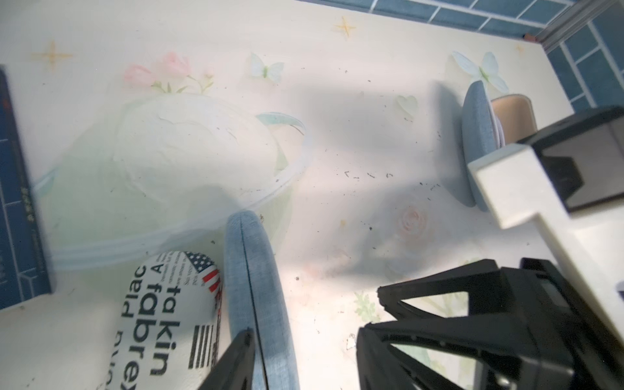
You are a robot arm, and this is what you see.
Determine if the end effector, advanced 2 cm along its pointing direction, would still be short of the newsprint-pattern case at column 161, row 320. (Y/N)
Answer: Y
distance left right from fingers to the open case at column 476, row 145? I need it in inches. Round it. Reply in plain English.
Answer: I need to move sideways to line up with the open case at column 476, row 145, and the move is 8 in to the right.
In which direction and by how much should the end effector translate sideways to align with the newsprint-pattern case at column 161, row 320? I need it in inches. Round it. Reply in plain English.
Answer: The TCP must translate sideways to align with the newsprint-pattern case at column 161, row 320, by 4 in to the left.
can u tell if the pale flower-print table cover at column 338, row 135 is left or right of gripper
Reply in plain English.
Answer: The side of the gripper that the pale flower-print table cover at column 338, row 135 is on is the right.
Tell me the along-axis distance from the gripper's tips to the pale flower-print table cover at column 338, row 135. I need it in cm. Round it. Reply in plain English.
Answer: Measured along the approach axis, the fingertips are short of the pale flower-print table cover at column 338, row 135 by 20 cm.
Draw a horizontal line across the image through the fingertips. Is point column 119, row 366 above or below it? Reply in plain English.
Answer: Point column 119, row 366 appears below the fingertips in the image.
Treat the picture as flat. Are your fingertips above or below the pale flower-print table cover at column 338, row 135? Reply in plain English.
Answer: The fingertips appear below the pale flower-print table cover at column 338, row 135 in the picture.
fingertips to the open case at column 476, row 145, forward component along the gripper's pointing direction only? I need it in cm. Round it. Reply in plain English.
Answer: In the gripper's forward direction, the gap from the tips to the open case at column 476, row 145 measures 20 cm.
